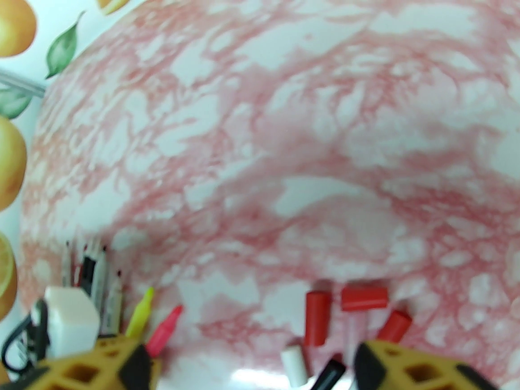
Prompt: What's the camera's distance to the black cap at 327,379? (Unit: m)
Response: 0.178 metres

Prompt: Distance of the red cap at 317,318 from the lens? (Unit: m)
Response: 0.188 metres

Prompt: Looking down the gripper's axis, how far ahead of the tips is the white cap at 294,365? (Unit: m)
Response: 0.064 metres

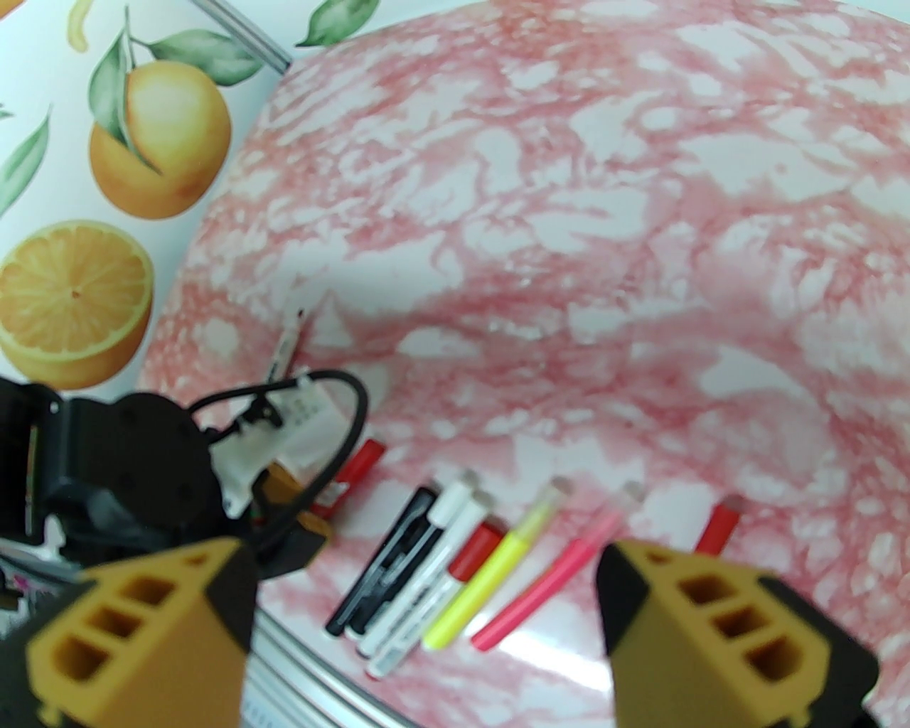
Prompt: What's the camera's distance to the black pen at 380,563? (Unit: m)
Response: 0.288 metres

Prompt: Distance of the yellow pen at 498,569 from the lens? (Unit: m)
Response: 0.247 metres

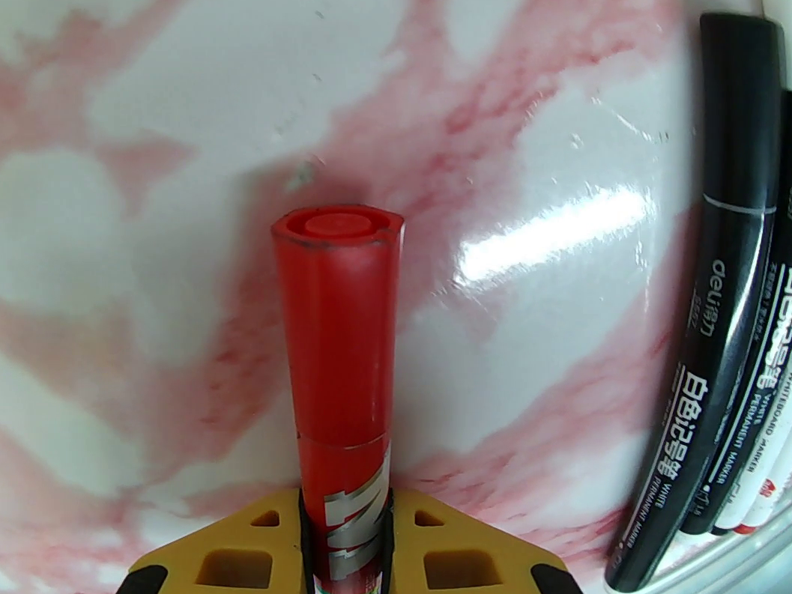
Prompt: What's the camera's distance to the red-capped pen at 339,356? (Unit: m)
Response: 0.060 metres

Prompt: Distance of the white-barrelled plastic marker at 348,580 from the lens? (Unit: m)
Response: 0.078 metres

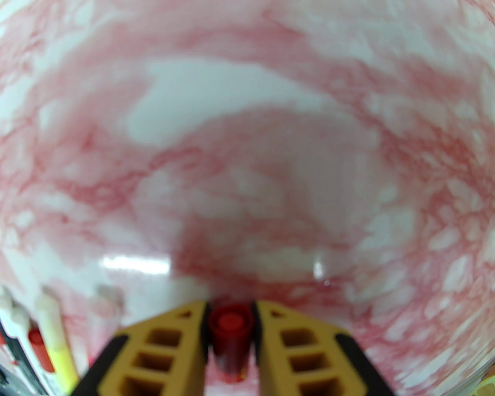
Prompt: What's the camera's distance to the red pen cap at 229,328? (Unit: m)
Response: 0.078 metres

